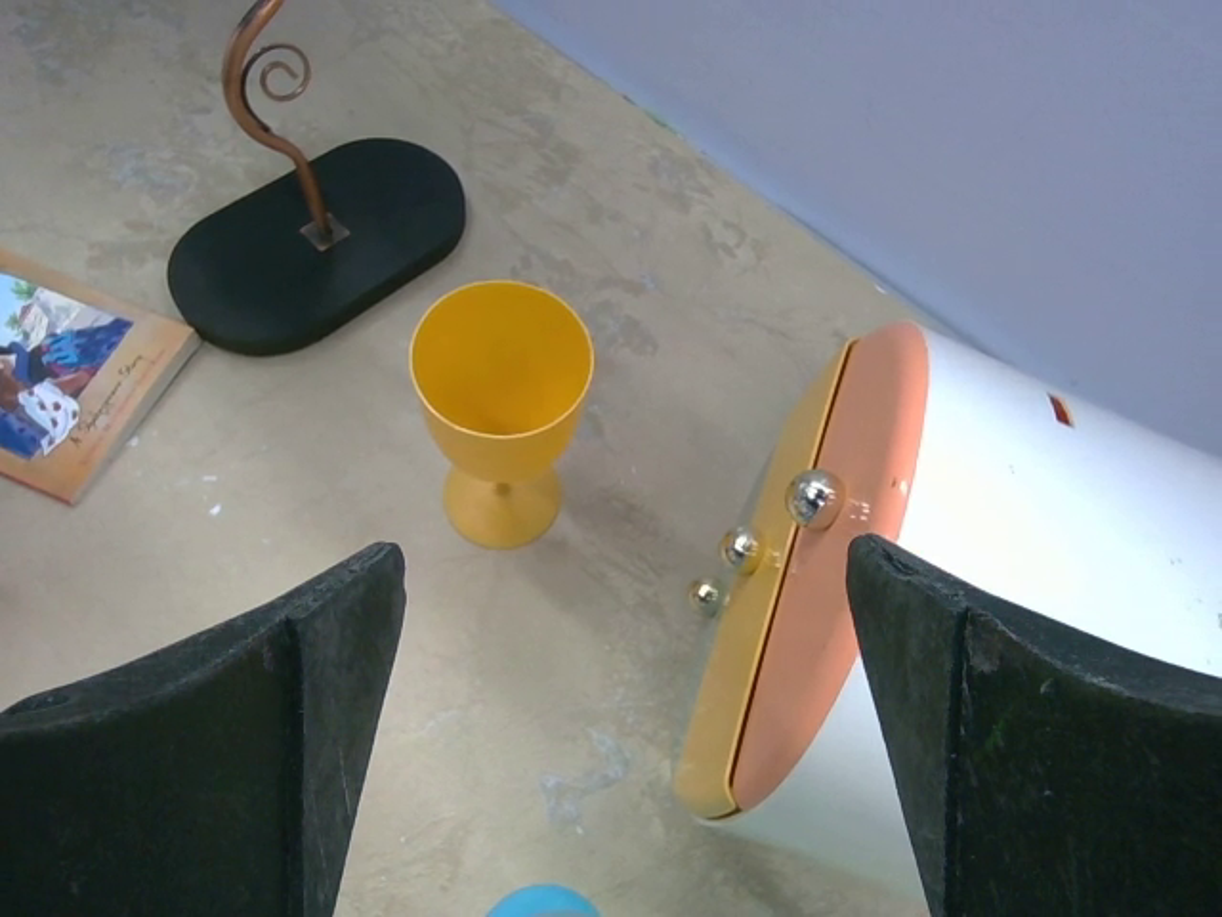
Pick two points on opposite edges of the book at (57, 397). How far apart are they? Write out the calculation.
Actual size ≈ 13.2 cm
Opposite edges: (24, 481), (100, 294)
Size in the image = √((100 − 24)² + (481 − 294)²) = 202 px
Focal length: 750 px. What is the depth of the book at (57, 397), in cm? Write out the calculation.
Distance from the camera = focal length × actual size / size in the image = 750 × 13.2 / 202 = 49.0 cm
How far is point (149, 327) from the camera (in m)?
0.486
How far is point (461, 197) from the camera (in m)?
0.560
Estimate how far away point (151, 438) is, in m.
0.467
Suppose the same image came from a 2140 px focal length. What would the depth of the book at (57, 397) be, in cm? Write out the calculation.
Distance from the camera = focal length × actual size / size in the image = 2140 × 13.2 / 202 = 139.8 cm
